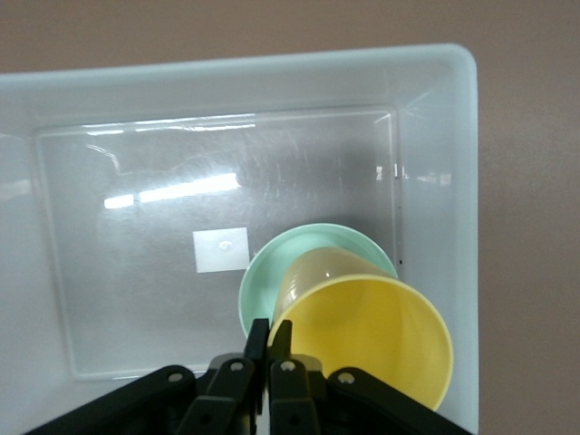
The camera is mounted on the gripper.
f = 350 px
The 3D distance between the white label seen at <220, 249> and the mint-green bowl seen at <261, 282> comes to 49 mm.
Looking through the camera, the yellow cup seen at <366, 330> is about 209 mm away.
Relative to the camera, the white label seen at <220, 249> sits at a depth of 297 mm.
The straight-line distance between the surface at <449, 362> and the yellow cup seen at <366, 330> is 69 mm.
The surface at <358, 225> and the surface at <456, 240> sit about 94 mm from each other.
